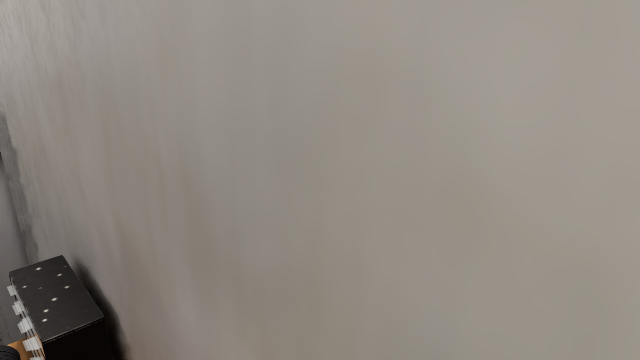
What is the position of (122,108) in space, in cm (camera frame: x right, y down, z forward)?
(-36.8, -13.3, 90.9)

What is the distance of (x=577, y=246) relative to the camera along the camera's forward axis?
316mm

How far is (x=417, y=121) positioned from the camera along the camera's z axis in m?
0.390

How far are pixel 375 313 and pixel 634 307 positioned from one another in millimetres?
243

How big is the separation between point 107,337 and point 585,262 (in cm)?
137.6

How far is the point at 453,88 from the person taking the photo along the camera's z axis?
357 millimetres

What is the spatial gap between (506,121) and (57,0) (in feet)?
3.465

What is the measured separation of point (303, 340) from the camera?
0.615 m

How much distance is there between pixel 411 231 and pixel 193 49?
393 mm

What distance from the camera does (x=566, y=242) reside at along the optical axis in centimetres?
32.1

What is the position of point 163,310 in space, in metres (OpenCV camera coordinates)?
(-0.330, 0.275, 1.030)

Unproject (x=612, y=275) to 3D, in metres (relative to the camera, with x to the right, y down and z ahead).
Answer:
(0.182, 0.059, 0.304)

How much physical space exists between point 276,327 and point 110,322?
39.75 inches

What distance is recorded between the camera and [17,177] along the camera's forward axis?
219.7 cm

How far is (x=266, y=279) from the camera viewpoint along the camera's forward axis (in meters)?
0.649

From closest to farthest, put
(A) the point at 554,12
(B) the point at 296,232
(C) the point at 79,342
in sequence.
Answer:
(A) the point at 554,12 < (B) the point at 296,232 < (C) the point at 79,342

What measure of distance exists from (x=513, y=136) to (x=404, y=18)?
12.3 cm

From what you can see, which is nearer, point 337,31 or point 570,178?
point 570,178

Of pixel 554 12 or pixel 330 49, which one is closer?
pixel 554 12

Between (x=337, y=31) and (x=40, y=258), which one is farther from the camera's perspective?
(x=40, y=258)

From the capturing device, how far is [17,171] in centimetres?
215.0

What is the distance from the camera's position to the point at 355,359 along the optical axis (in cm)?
53.8

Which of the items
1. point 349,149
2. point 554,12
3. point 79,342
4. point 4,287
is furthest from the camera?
point 4,287
